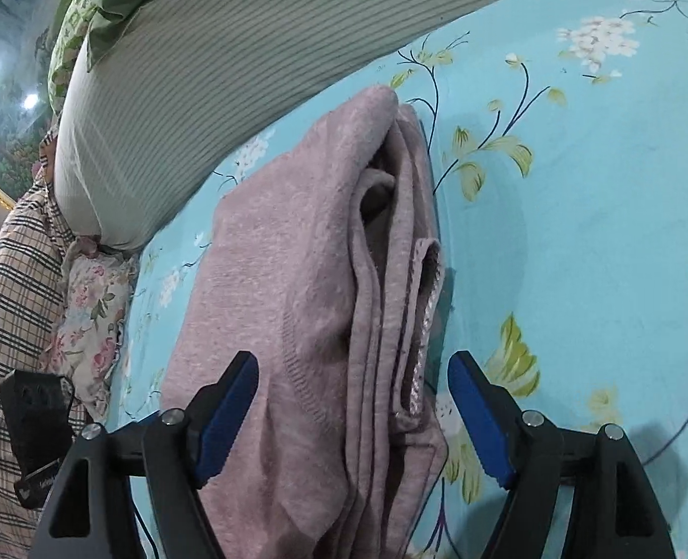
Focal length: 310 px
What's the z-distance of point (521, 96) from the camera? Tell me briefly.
That's 5.6 inches.
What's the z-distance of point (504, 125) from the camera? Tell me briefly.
That's 5.7 inches.
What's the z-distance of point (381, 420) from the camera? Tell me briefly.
That's 4.3 inches.
